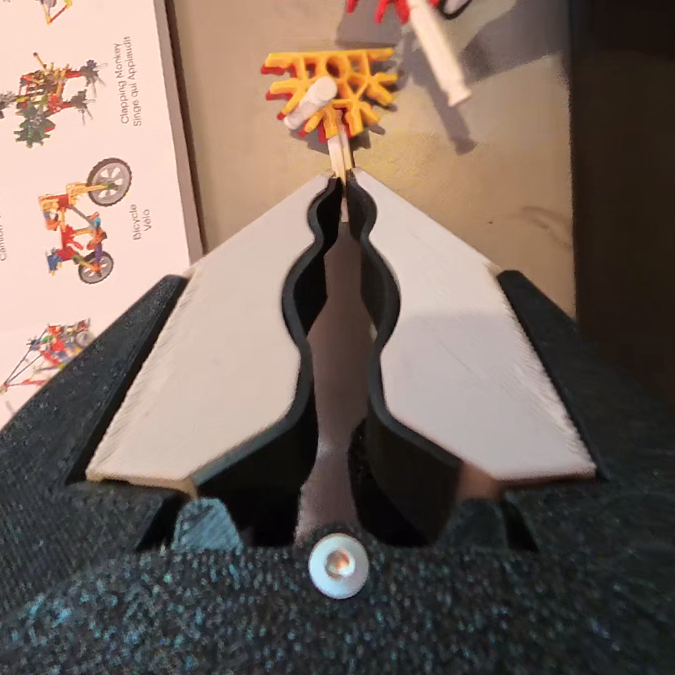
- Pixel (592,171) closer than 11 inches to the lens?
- yes
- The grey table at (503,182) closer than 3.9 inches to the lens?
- no
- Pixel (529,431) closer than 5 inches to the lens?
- yes
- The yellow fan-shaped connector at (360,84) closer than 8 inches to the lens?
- yes
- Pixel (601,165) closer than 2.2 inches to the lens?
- no
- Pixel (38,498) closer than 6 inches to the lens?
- yes
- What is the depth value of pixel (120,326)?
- 3.4 inches
